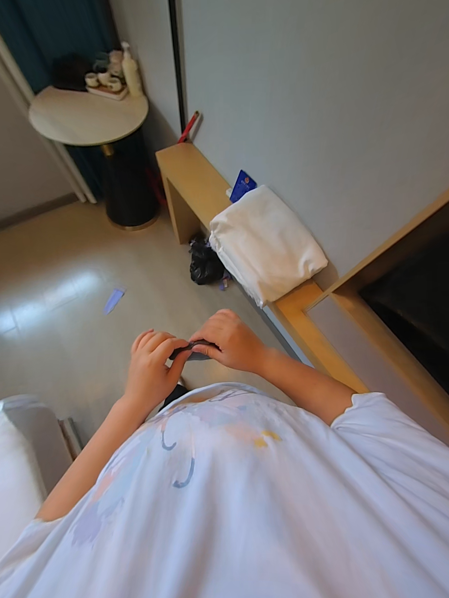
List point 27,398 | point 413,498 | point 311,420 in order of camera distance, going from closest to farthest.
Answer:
1. point 413,498
2. point 311,420
3. point 27,398

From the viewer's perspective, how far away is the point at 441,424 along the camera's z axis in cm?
58.6

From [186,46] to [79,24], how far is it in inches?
32.13

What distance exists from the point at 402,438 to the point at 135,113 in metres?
1.730

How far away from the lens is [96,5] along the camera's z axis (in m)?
1.140

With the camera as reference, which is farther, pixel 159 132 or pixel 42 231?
pixel 42 231

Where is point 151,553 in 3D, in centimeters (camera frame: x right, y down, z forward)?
(-5.6, 19.5, 16.9)

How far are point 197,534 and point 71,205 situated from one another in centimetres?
231.4

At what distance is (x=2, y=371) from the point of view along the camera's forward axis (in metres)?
1.292

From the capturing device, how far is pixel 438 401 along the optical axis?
1.915 ft

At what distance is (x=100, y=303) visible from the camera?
5.166ft

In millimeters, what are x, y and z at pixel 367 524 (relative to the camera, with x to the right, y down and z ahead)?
(108, 170, 166)

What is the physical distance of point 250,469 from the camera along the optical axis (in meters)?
0.204

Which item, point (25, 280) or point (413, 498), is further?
point (25, 280)

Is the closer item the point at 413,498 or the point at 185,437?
the point at 413,498

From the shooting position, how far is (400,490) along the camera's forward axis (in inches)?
7.34

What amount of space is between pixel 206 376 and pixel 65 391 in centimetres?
84.2

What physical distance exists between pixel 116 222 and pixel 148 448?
186.2cm

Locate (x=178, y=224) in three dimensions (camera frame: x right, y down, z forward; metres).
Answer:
(-0.337, -0.541, 1.606)

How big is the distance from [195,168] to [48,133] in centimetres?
81.8

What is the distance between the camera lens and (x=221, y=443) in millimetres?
230

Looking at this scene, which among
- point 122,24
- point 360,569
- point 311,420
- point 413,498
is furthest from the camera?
point 122,24

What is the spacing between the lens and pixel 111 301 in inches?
61.89
